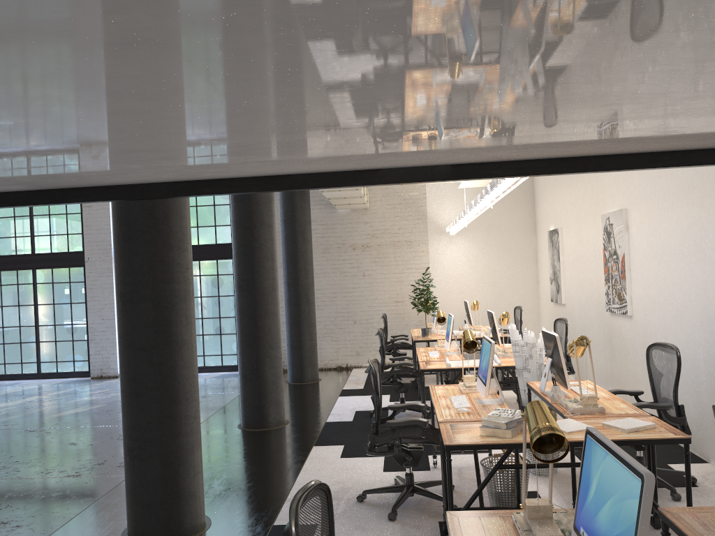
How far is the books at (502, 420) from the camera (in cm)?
379.3
